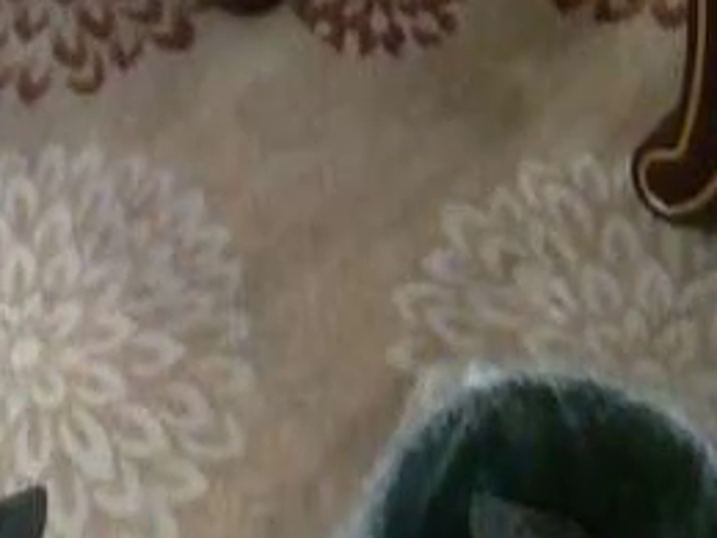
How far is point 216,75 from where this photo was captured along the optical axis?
1082 millimetres

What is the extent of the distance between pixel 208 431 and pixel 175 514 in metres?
0.071

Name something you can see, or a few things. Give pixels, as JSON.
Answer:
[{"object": "bin", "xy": [574, 500]}]

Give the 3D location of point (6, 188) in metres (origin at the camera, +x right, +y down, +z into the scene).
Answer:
(-0.405, -0.069, 0.980)

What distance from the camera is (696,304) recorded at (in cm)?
92.1

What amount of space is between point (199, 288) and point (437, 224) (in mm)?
254

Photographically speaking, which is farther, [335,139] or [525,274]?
[335,139]

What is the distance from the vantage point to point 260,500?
0.794 metres

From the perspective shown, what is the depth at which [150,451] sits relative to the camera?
2.666 ft

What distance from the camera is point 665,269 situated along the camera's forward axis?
0.944 metres

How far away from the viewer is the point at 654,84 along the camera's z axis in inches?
42.70

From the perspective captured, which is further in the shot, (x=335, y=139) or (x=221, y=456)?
(x=335, y=139)

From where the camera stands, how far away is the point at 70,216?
958 mm

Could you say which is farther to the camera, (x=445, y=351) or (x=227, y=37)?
(x=227, y=37)

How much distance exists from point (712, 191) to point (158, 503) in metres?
0.575

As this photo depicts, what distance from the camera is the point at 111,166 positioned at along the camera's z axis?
100.0 centimetres

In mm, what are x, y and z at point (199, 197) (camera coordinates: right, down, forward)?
(-179, -61, 980)

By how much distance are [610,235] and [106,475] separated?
537 millimetres
